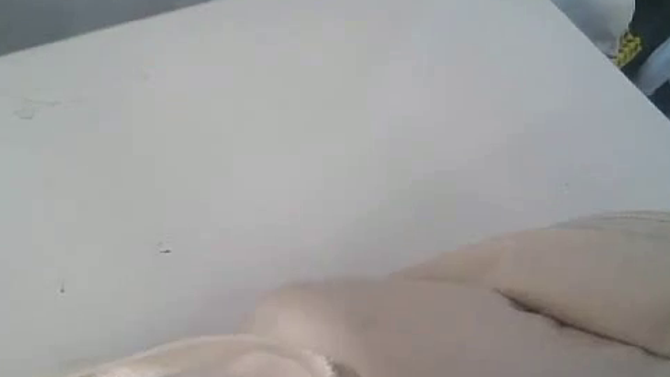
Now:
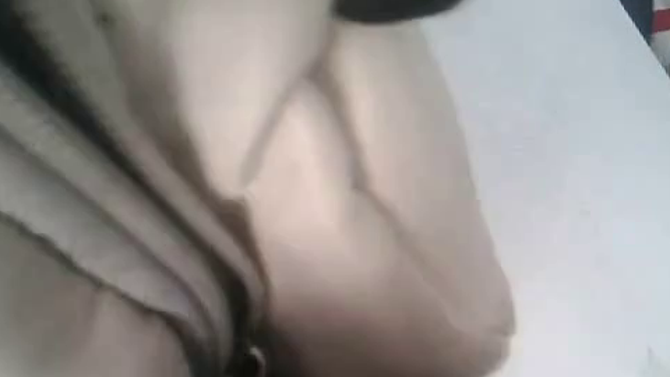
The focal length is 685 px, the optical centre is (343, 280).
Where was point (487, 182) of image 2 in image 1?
out of view
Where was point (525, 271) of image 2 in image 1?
out of view
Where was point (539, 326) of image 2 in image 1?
out of view
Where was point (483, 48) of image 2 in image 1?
out of view
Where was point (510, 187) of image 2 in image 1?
out of view
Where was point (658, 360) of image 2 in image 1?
out of view
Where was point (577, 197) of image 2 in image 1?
out of view
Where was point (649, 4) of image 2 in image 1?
out of view
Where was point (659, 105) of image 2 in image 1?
out of view
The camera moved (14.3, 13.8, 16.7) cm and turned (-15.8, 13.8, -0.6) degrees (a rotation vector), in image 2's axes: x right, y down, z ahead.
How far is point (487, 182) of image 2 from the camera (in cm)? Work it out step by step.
Match in image 1: out of view, so can't triangulate
Depth by eye: about 35.4 cm
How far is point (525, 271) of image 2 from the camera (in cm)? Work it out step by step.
Match in image 1: out of view, so can't triangulate
Depth by eye: about 35.0 cm
